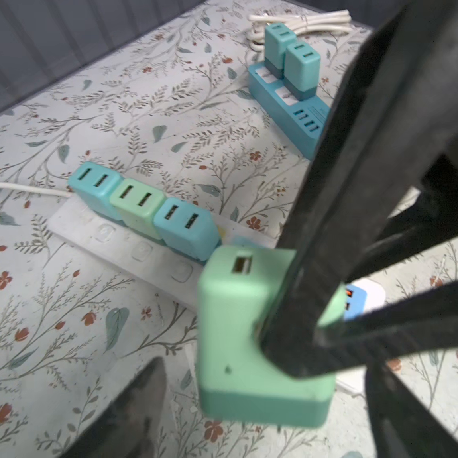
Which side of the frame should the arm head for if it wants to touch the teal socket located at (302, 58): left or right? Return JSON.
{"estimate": "right"}
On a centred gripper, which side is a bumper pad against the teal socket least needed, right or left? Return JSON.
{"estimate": "left"}
